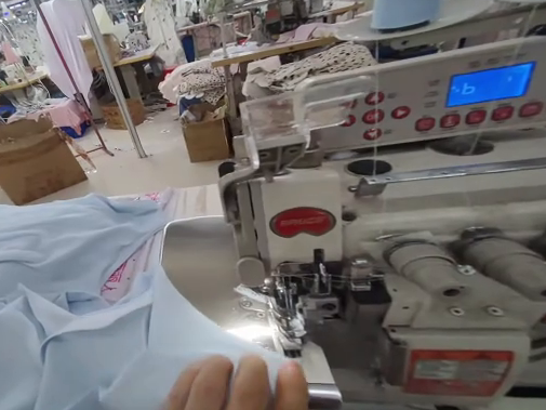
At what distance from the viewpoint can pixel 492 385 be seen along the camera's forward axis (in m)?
0.29

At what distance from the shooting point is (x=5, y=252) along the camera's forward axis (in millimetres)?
362

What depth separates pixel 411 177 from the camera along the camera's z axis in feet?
0.71

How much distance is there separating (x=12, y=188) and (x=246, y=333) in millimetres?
2131

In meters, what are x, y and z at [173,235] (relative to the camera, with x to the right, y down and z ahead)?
(-0.096, 0.042, 0.339)

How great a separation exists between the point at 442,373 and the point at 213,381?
0.514ft

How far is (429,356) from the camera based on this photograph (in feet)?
0.86

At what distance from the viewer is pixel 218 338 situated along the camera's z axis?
9.71 inches

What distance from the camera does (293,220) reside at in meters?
0.21

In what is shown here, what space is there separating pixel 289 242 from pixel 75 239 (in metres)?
0.34

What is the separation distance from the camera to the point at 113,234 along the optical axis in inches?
17.83

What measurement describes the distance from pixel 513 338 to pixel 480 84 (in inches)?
7.74

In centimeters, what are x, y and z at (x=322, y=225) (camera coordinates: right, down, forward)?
(2.4, 1.5, 21.4)

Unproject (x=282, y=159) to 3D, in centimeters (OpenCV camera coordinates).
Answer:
(0.3, -2.9, 17.8)

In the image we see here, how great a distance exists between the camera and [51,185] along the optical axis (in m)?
1.86

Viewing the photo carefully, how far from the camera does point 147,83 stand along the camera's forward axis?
3.61 metres
